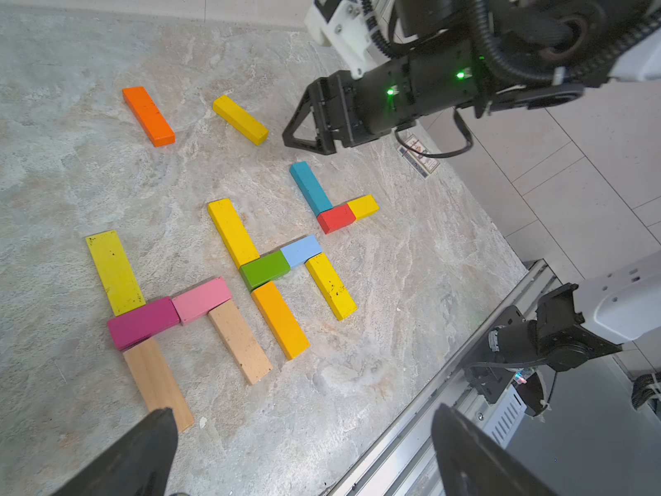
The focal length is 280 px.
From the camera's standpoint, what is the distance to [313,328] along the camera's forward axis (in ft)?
1.15

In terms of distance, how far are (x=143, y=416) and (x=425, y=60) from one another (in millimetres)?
403

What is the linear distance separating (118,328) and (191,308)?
66mm

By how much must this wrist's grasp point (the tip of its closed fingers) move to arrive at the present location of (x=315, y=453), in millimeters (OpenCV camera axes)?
(-9, 154, 199)

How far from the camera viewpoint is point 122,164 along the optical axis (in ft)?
1.05

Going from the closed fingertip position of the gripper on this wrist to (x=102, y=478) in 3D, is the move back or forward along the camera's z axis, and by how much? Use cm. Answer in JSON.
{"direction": "back", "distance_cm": 3.8}

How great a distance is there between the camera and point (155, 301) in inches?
11.09

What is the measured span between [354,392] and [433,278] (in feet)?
0.80

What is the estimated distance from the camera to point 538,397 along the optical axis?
452mm

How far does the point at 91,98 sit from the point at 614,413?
3.165 feet

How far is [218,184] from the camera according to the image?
0.37 meters

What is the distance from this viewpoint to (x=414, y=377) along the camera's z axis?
1.285ft

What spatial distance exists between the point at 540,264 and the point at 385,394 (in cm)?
52.1

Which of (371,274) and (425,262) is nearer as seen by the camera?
(371,274)

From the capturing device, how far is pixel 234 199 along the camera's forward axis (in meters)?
0.38

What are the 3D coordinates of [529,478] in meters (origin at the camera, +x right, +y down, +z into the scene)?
(0.045, 0.049, 0.065)

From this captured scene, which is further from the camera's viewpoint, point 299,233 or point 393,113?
point 299,233

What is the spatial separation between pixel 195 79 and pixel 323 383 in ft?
1.55

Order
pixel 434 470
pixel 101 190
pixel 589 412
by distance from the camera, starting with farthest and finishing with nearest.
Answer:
pixel 589 412 > pixel 434 470 > pixel 101 190

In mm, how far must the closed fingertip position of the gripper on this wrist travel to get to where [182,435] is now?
228

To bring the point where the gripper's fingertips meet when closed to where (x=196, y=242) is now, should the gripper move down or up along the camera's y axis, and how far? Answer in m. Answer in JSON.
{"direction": "up", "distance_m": 0.060}

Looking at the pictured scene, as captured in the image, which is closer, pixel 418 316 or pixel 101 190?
pixel 101 190

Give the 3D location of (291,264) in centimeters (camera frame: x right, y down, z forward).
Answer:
(-5.4, 2.2, 36.7)

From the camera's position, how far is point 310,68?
0.61 m

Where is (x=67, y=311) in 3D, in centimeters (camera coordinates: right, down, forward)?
(-25.0, 5.6, 23.9)

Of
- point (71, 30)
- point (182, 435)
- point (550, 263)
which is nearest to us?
point (182, 435)

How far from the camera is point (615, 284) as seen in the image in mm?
345
